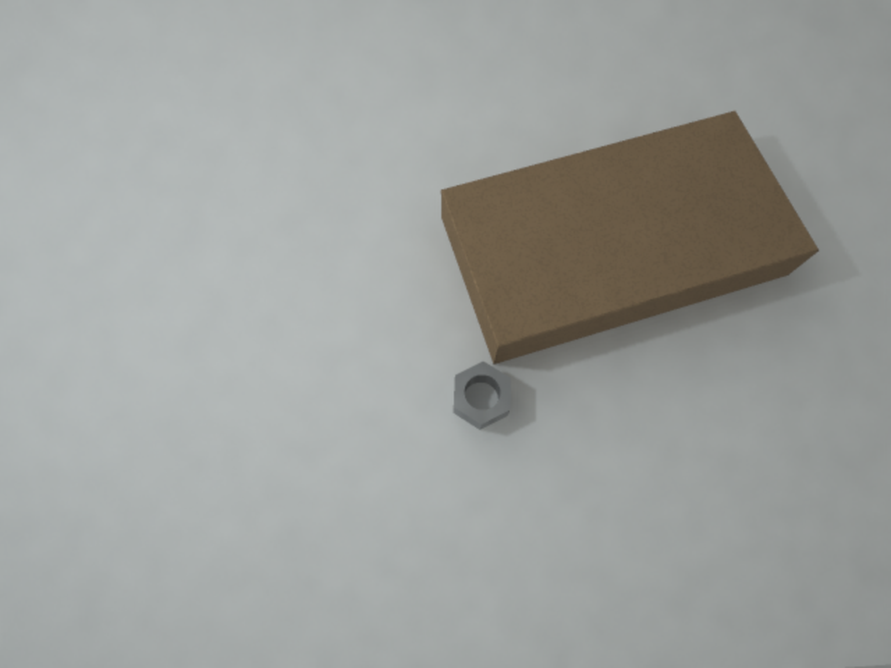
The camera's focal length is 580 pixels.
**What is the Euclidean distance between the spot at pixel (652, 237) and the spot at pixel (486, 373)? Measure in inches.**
5.0

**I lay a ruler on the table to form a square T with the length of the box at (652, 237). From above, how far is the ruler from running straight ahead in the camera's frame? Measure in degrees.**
17

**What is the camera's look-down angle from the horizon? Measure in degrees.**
70

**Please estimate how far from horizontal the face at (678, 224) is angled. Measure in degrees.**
0

